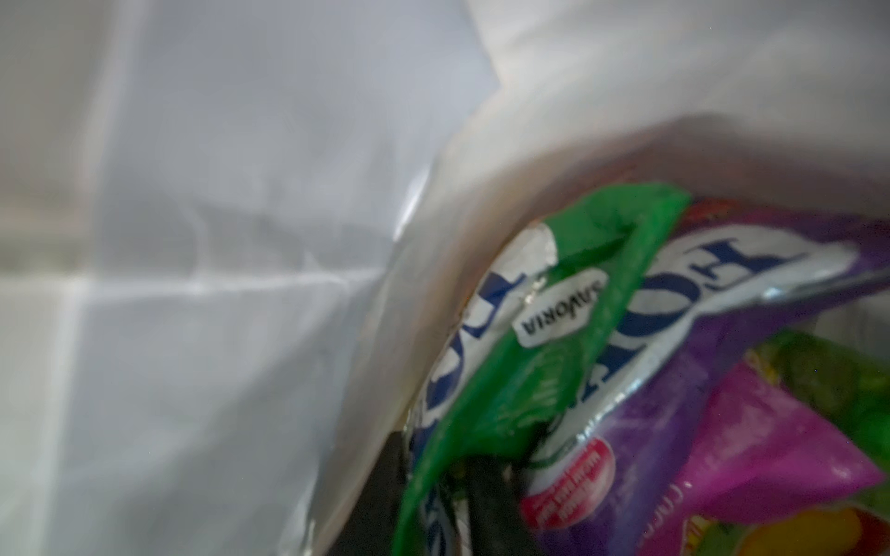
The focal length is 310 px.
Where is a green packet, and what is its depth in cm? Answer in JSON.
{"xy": [542, 383], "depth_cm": 8.1}
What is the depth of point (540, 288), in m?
0.08
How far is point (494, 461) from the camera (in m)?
0.08
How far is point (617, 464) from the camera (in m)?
0.08
